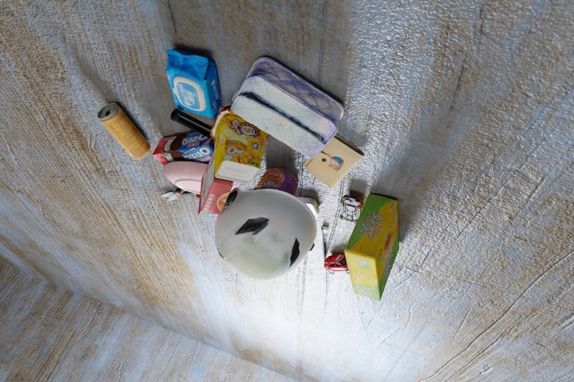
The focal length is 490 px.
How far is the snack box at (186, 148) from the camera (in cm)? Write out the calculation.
Endpoints: (152, 153), (213, 149)
Real size ≈ 14.4 cm
Size in pixels = √((213 − 152)² + (153 − 149)²) = 61 px
Depth = focal length × real size / size in pixels = 490 × 14.4 / 61 = 115.7 cm
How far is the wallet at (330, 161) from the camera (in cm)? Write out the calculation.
Endpoints: (350, 143), (316, 178)
Real size ≈ 10.0 cm
Size in pixels = √((350 − 316)² + (178 − 143)²) = 49 px
Depth = focal length × real size / size in pixels = 490 × 10.0 / 49 = 100.0 cm
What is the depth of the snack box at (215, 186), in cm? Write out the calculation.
Endpoints: (212, 157), (198, 214)
Real size ≈ 12.7 cm
Size in pixels = √((212 − 198)² + (214 − 157)²) = 59 px
Depth = focal length × real size / size in pixels = 490 × 12.7 / 59 = 105.5 cm
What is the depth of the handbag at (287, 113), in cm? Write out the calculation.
Endpoints: (244, 80), (335, 135)
Real size ≈ 19.8 cm
Size in pixels = √((335 − 244)² + (135 − 80)²) = 106 px
Depth = focal length × real size / size in pixels = 490 × 19.8 / 106 = 91.5 cm
